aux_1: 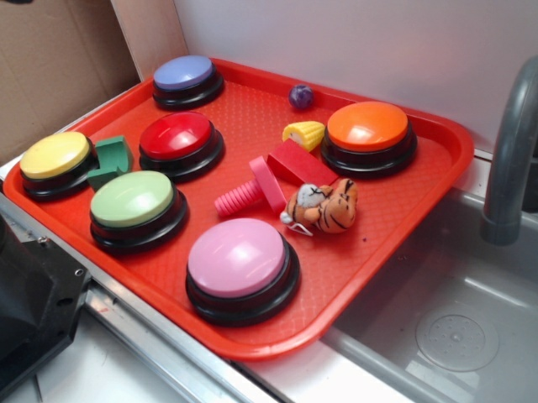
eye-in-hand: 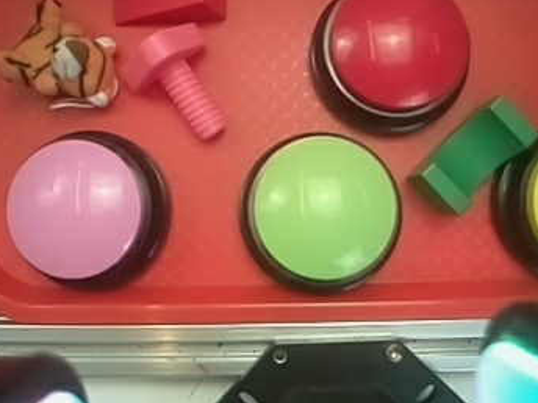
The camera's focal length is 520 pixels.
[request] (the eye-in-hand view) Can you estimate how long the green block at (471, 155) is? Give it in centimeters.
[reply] 6.6cm
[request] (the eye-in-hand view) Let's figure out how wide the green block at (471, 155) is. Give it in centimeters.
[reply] 3.1cm
